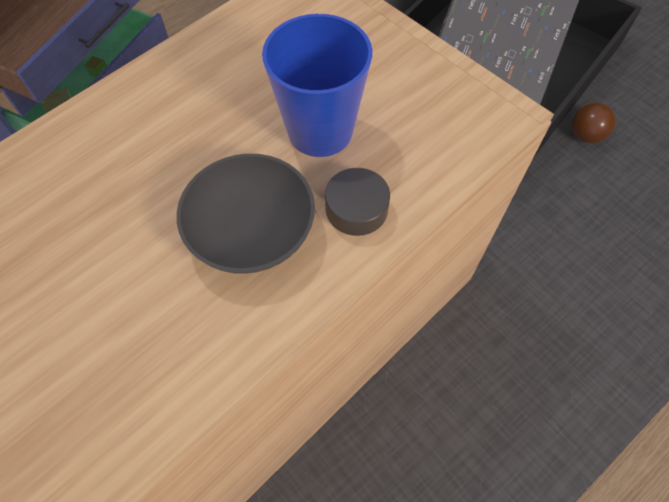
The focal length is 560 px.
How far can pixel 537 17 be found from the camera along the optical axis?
80.6 centimetres

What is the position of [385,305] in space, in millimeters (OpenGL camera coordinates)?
(44, -47, -490)

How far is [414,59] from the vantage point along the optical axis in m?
0.52

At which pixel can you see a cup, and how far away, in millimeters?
(318, 66), 455 millimeters

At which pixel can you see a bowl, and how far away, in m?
[245, 212], 0.438 m

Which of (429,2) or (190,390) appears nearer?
(190,390)

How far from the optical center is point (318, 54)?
1.461ft

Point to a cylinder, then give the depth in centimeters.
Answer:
[357, 201], 42.2 centimeters

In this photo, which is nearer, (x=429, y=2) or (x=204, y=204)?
(x=204, y=204)

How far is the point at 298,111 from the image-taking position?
16.06 inches

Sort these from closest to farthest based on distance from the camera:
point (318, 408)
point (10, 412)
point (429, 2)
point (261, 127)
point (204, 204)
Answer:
point (10, 412), point (204, 204), point (261, 127), point (318, 408), point (429, 2)

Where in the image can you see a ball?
[594,123]

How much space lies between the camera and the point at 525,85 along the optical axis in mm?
810

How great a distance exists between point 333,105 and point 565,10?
1.897ft

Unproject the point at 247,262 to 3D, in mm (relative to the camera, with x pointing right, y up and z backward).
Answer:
(-65, -9, -415)

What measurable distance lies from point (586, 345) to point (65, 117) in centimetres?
66.1

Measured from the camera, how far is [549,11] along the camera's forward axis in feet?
2.65

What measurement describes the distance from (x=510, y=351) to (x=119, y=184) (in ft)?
1.72

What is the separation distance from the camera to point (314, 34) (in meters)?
0.43

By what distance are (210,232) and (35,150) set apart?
0.587 feet

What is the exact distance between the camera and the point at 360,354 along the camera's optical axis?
0.56 m
